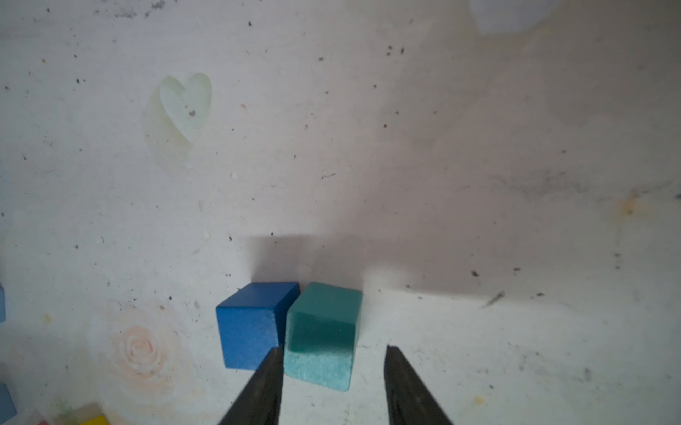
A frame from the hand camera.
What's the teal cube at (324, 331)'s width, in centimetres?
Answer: 3.0 cm, roughly.
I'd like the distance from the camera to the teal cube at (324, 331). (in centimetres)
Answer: That's 9.7 cm.
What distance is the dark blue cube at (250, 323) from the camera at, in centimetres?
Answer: 10.6 cm from the camera.
